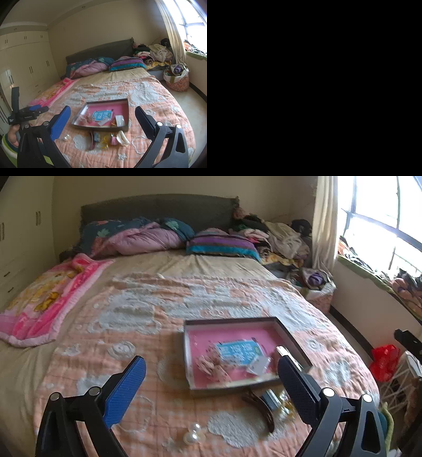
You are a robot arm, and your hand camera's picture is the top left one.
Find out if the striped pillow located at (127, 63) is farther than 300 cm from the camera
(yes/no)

No

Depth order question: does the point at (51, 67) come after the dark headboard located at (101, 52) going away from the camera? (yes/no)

Yes

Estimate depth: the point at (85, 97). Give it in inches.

27.9 in from the camera.

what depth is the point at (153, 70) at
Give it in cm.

I'd estimate 139.6 cm.

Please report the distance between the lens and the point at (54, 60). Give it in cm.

It's 265.8 cm away.

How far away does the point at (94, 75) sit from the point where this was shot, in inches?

The depth is 57.6 in.

